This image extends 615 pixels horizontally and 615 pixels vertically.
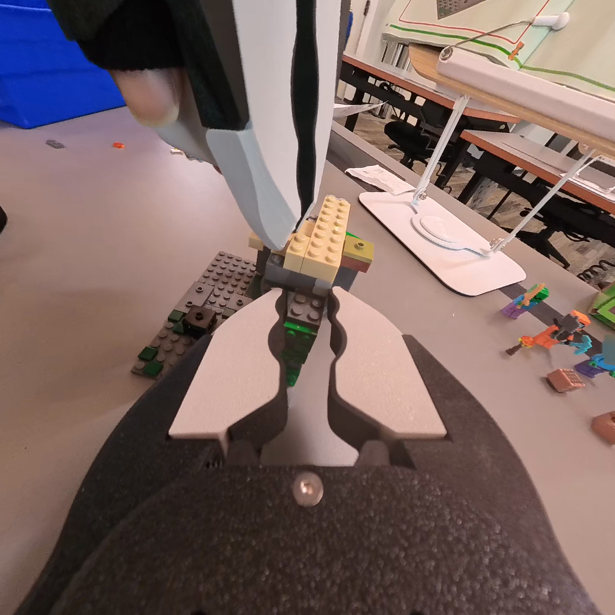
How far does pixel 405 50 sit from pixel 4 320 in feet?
18.900

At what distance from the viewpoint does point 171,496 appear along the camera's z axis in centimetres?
4.8

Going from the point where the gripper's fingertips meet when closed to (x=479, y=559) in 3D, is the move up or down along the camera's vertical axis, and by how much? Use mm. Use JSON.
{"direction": "down", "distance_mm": 49}

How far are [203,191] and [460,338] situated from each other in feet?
1.066

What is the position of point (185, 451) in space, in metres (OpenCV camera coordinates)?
(-0.028, 0.033, 0.059)

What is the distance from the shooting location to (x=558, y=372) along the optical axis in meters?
0.228

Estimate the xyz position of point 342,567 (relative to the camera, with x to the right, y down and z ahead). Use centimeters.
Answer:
(0.5, 4.1, 4.0)

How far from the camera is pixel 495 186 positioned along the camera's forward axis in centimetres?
208.1

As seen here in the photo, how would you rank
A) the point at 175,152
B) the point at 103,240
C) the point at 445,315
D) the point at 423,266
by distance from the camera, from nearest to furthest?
the point at 103,240, the point at 445,315, the point at 423,266, the point at 175,152

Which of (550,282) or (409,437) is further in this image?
(550,282)

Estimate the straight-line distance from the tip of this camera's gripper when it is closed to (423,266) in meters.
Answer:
0.226

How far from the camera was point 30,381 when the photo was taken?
0.464 feet

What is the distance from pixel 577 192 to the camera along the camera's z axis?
42.00 inches

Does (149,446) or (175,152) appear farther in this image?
(175,152)

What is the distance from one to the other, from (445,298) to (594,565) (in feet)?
0.684

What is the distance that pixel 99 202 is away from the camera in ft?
0.821

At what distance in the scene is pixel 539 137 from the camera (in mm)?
3462

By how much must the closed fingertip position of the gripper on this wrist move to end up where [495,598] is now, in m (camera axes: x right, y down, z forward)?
(0.027, 0.051, -0.106)

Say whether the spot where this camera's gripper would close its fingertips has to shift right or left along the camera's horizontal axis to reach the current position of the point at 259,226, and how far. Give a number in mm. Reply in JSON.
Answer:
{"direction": "left", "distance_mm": 18}

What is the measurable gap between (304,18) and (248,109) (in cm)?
4.0

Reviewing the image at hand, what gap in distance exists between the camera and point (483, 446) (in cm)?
6.0

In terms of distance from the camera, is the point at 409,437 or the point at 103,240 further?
the point at 103,240

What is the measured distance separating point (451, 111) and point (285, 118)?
1881 mm

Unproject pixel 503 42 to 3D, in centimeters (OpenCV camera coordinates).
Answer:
(18.6, -25.2, 24.5)

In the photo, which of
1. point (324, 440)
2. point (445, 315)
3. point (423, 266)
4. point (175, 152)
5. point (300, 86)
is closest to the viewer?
point (300, 86)

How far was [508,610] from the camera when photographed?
1.45 inches

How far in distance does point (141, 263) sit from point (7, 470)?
0.479ft
